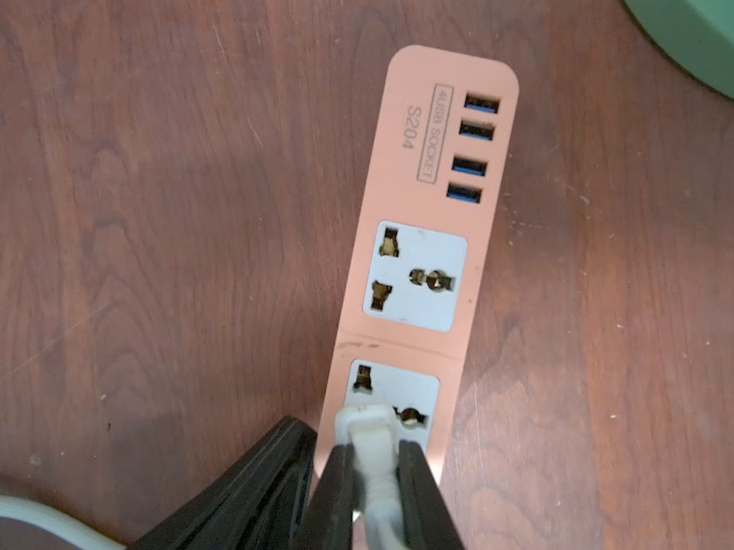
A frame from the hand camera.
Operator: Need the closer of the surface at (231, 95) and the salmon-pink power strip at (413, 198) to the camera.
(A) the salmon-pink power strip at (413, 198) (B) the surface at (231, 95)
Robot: (A) the salmon-pink power strip at (413, 198)
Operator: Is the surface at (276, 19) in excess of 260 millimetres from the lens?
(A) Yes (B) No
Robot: (B) No
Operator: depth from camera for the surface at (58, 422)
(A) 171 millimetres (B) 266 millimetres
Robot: (A) 171 millimetres
